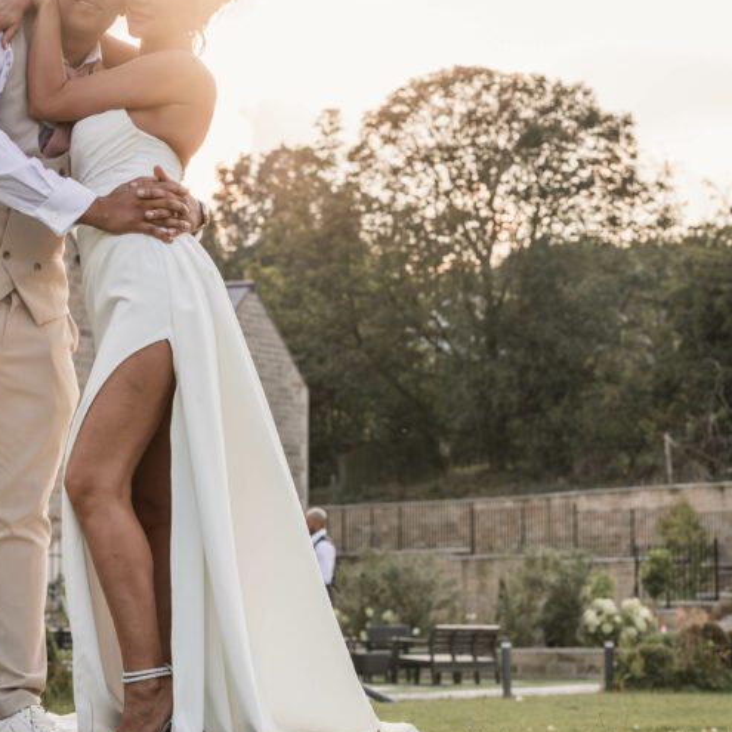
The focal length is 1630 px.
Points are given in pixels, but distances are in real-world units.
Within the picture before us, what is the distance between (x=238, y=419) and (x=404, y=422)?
50.2 meters

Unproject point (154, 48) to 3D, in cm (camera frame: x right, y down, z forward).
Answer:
(-66, -100, 513)

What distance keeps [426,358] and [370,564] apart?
23.8 meters

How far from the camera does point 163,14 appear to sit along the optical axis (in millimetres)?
5071

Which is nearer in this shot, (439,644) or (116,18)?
(116,18)

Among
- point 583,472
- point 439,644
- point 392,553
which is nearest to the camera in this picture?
point 439,644

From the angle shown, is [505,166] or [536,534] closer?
[536,534]

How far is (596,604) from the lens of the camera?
24.2 metres

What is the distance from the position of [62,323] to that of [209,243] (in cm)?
5849

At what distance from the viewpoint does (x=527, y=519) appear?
42.2 m

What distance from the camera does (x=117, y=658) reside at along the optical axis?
4.70m

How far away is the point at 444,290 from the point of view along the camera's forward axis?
52.0 m

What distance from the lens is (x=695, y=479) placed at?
4446cm

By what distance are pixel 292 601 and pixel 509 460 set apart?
1915 inches

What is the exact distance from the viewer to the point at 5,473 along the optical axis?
4979 millimetres

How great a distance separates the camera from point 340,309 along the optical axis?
5350 cm

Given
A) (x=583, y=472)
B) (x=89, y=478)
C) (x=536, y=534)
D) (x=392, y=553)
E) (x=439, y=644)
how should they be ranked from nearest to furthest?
1. (x=89, y=478)
2. (x=439, y=644)
3. (x=392, y=553)
4. (x=536, y=534)
5. (x=583, y=472)

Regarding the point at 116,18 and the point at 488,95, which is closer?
the point at 116,18

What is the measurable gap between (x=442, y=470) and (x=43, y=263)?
1982 inches

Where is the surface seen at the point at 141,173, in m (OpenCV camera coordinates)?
(-0.67, -0.57, 4.89)

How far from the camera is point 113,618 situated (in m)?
4.63

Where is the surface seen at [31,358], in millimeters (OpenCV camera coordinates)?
(-1008, -22, 4940)
